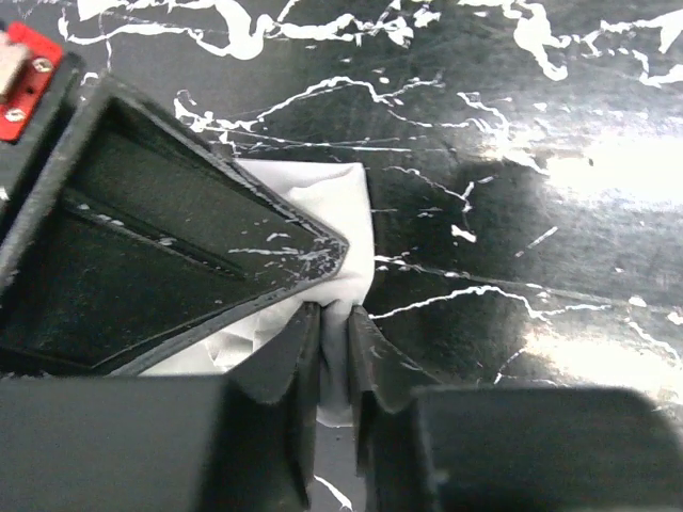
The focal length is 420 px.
Prompt: distance from camera to the point at (622, 188), in mm?
Response: 120

Prompt: Locate the cloth and estimate the distance from the camera (mm).
Response: (344, 213), 140 mm

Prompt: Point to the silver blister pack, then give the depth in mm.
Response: No silver blister pack in view

